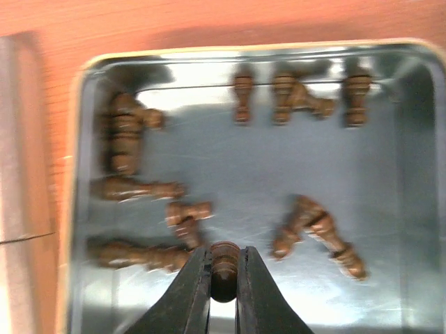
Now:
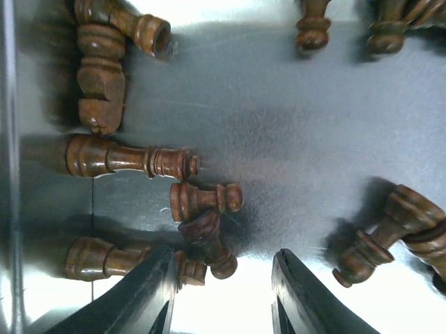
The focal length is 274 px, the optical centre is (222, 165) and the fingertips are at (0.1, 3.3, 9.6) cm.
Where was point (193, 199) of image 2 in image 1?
[182, 210]
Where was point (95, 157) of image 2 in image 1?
[123, 188]
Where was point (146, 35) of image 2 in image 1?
[151, 119]
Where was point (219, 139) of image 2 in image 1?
[195, 175]
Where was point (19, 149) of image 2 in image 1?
[80, 186]
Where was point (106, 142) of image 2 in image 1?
[129, 180]
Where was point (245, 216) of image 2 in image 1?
[214, 222]
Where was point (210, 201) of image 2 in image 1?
[192, 211]
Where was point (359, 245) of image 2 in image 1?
[281, 232]
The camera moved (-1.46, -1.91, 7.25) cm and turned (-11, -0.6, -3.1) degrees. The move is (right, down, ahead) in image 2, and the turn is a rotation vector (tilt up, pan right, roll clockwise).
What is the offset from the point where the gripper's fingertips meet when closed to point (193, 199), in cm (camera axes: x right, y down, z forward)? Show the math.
Same point in image 1: (182, 210)
Lens distortion: small
With the camera's turn undone = (182, 210) rotated by (11, 0.6, 3.1) degrees = (184, 155)
Disparity in y = 155 - 199 = -44 px
Pixels from centre = 155 - 165 = -10 px
Depth = (focal length · move down - pixels from centre · move ahead) / disparity = (274 · (-1.91) - (-10) · 7.25) / (-44) = (-523.34 - (-72.5)) / (-44) = -450.84 / (-44) = 10.2 cm
Right of the camera = (x - centre x) · depth / focal length = (193 - 222) · 10.2 / 274 = -1.1 cm
Down from the camera = (y - centre y) · depth / focal length = (199 - 165) · 10.2 / 274 = 1.3 cm
Offset = (right, down, depth) - fingertips = (-1.1, 1.3, 10.2) - (0.1, 3.3, 9.6) = (-1.2, -2.0, 0.6) cm
Would closing now pinch that exact spot? maybe
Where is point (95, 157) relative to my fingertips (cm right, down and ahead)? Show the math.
Same point in image 1: (123, 188)
Lens distortion: small
With the camera's turn undone = (123, 188) rotated by (11, 0.6, 3.1) degrees = (126, 130)
Disparity in x = 126 - 95 = 31 px
Pixels from centre = 126 - 222 = -96 px
Depth = (focal length · move right - pixels from centre · move ahead) / disparity = (274 · (-1.46) - (-96) · 7.25) / 31 = (-400.04 - (-696)) / 31 = 295.96 / 31 = 9.5 cm
Right of the camera = (x - centre x) · depth / focal length = (95 - 222) · 9.5 / 274 = -4.4 cm
Down from the camera = (y - centre y) · depth / focal length = (157 - 165) · 9.5 / 274 = -0.3 cm
Offset = (right, down, depth) - fingertips = (-4.4, -0.3, 9.5) - (0.1, 3.3, 9.6) = (-4.5, -3.6, -0.1) cm
Would closing now pinch that exact spot? no
